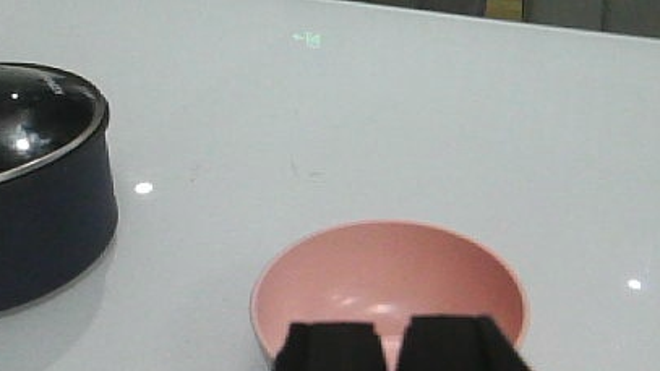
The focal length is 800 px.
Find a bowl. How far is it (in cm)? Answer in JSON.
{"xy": [386, 285], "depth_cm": 44.2}
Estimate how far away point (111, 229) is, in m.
0.51
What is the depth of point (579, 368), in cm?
42.9
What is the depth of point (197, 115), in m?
0.69
